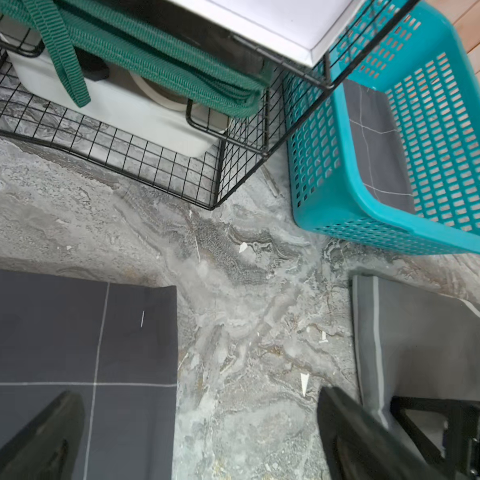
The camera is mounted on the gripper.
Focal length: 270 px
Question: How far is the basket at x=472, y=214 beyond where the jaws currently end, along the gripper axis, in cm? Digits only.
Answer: 23.2

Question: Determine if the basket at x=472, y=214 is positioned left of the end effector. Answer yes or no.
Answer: No

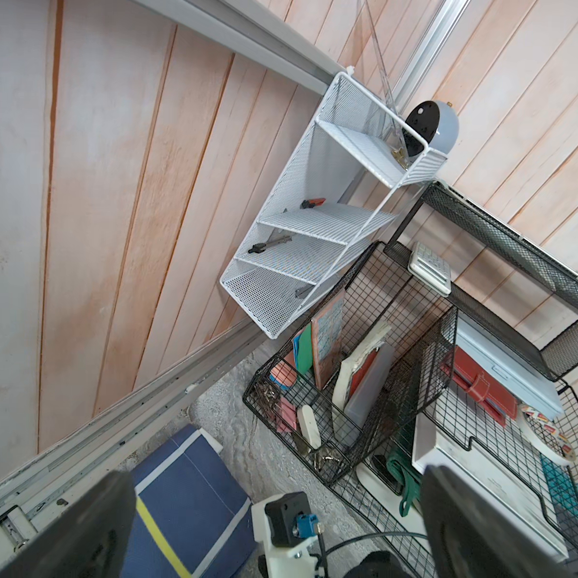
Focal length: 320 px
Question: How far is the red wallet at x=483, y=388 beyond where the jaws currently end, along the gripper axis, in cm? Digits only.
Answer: 26.8

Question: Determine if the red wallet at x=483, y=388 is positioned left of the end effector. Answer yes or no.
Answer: No

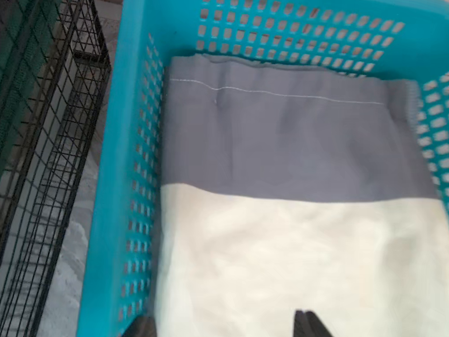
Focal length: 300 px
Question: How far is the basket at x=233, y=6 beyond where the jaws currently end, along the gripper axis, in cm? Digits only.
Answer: 16.6

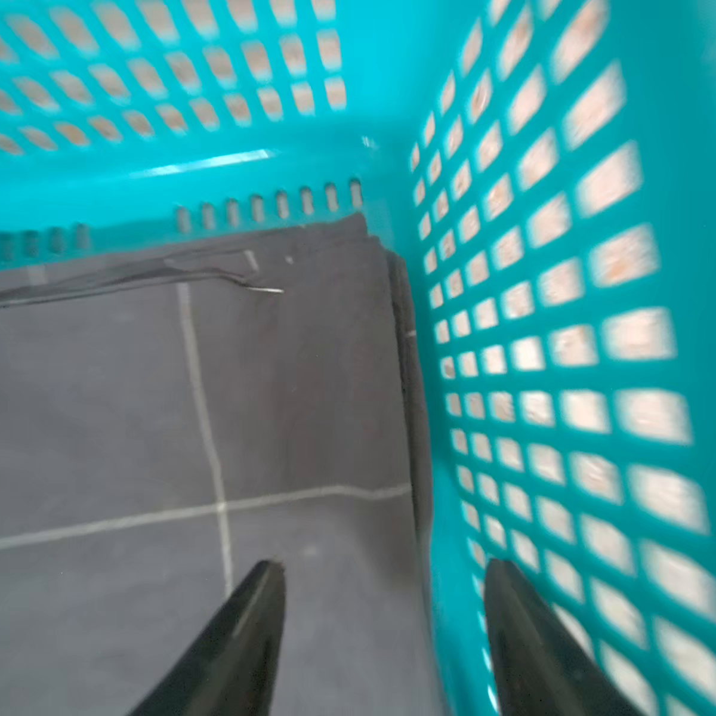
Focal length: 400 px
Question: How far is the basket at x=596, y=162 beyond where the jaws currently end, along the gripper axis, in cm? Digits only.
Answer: 1.2

